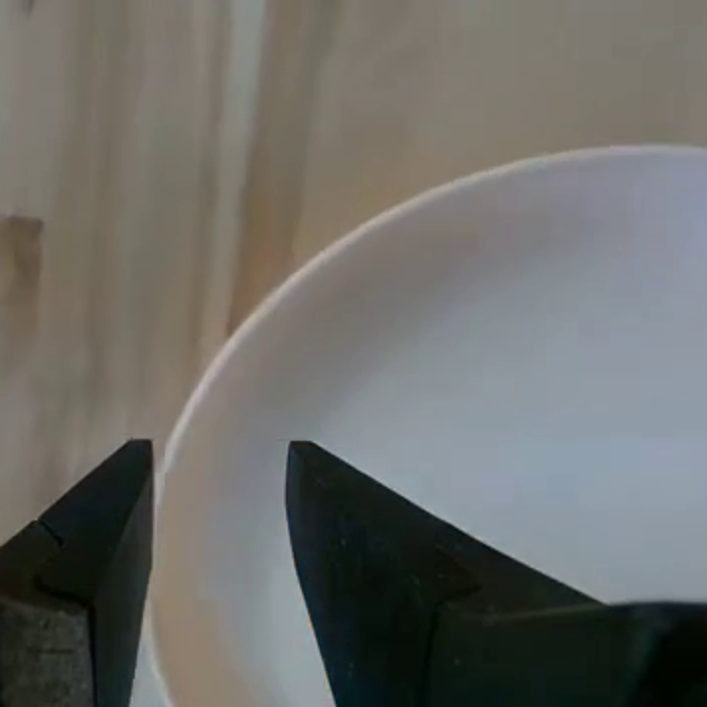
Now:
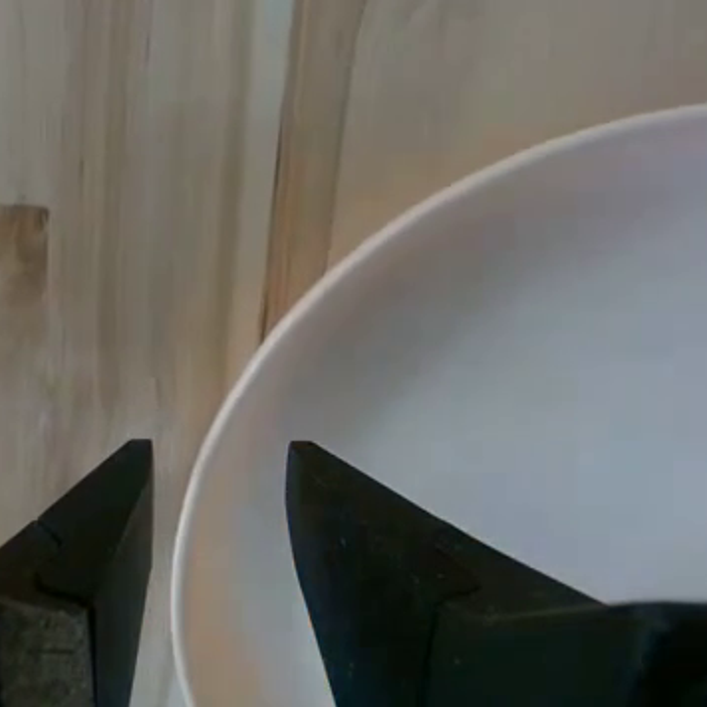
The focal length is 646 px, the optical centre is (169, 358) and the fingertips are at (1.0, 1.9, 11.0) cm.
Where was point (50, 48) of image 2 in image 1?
[52, 77]
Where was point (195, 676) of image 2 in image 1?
[170, 672]
